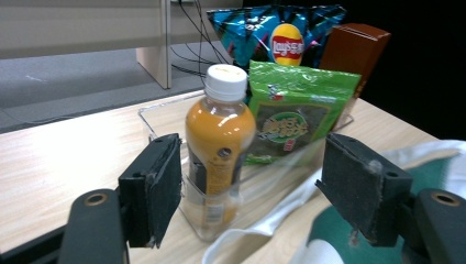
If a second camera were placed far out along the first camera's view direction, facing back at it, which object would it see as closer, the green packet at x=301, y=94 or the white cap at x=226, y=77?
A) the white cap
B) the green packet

B)

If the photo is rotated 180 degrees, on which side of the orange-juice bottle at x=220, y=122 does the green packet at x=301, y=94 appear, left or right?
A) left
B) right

A)

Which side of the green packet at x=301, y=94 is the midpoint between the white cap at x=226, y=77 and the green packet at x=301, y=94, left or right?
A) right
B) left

B)

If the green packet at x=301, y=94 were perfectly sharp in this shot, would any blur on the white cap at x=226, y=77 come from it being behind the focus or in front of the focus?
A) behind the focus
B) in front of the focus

B)

